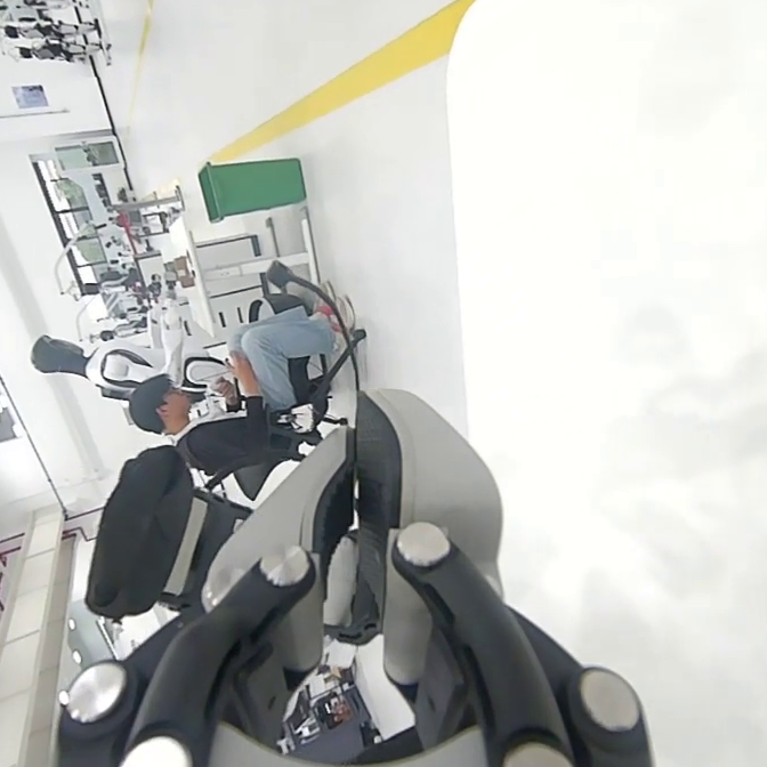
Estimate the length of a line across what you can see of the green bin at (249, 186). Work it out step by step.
Physical size ≈ 49.0 cm
Edges: (203, 194), (302, 172)
Size in pixels = sqrt((302 - 203)^2 + (194 - 172)^2) = 101 px
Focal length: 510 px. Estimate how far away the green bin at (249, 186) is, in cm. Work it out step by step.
Depth = focal length * physical size / size in pixels = 510 * 49.0 / 101 = 247.4 cm
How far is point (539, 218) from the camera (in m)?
0.358
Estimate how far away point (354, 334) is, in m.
2.367
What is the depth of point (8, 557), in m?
6.795
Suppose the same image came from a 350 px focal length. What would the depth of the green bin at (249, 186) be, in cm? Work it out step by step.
Depth = focal length * physical size / size in pixels = 350 * 49.0 / 101 = 169.8 cm
